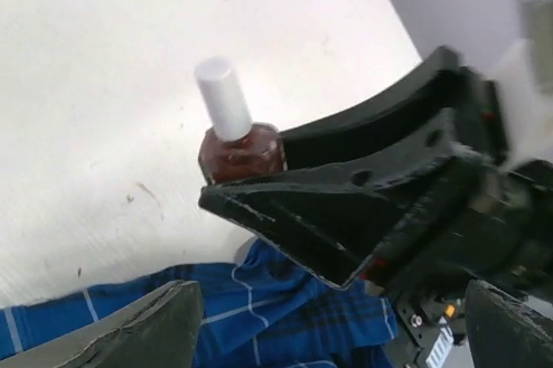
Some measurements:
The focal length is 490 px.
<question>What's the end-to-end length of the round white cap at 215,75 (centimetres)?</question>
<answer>3.3</answer>
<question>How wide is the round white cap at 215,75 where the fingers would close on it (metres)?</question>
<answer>0.015</answer>
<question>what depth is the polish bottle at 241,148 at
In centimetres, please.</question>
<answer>20.8</answer>
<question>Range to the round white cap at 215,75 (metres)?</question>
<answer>0.184</answer>
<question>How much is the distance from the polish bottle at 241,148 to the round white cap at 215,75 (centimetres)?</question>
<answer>3.4</answer>
